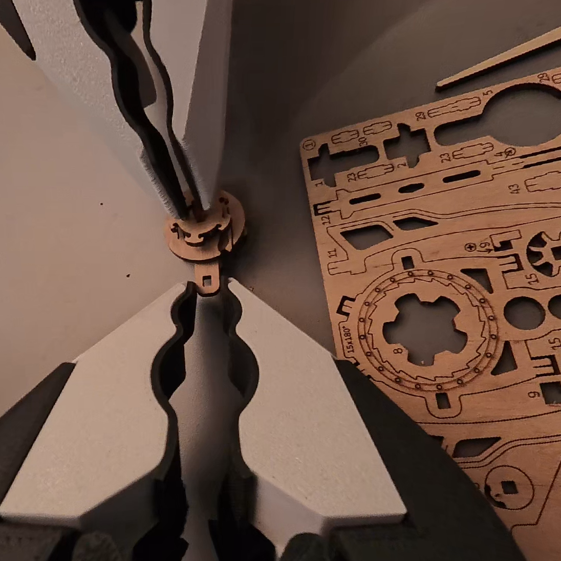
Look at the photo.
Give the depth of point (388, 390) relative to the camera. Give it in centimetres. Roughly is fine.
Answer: 13 cm
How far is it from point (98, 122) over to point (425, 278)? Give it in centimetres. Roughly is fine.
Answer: 12 cm
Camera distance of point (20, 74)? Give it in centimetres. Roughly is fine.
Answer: 22 cm
